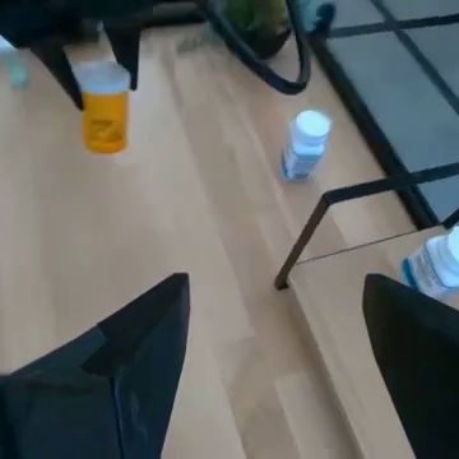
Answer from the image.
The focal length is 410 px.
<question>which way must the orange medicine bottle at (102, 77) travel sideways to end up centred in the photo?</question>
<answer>right</answer>
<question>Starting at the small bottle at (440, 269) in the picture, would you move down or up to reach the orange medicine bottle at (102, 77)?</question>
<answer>up</answer>
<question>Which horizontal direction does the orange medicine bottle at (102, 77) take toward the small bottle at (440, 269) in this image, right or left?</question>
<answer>right</answer>
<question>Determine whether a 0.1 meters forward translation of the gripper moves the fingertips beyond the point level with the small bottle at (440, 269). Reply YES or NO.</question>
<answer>NO.</answer>
